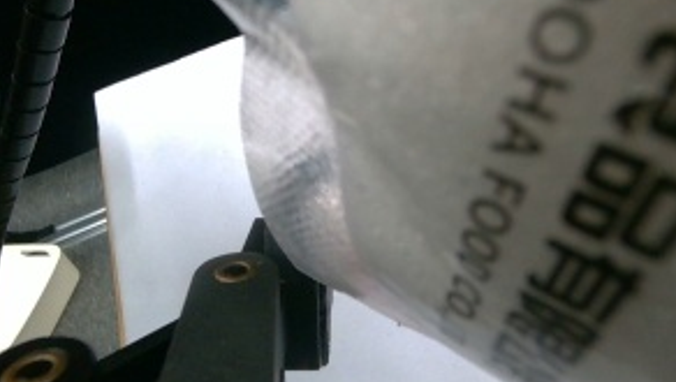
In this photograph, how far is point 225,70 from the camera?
0.361 m

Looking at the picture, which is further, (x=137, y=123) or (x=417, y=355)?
(x=137, y=123)

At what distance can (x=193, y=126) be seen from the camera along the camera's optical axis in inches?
12.86

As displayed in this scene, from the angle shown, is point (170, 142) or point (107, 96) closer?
point (170, 142)

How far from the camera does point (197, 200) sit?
11.16 inches

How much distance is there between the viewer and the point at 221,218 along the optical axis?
271 millimetres

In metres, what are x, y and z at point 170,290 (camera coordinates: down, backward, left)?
(0.048, -0.248, 0.080)

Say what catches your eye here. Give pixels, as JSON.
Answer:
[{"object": "printed film", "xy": [586, 142]}]

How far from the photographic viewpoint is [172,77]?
1.209ft

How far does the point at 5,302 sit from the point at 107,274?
190 mm

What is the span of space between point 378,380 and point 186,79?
256 mm

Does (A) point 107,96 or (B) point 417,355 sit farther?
(A) point 107,96

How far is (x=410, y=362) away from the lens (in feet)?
0.657

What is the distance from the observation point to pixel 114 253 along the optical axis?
0.271 m

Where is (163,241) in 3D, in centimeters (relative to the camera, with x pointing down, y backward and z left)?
(2.6, -26.9, 9.1)

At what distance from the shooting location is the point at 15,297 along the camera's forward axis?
3.431 ft

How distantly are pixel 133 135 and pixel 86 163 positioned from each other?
3.964 ft

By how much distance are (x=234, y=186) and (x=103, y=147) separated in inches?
4.31
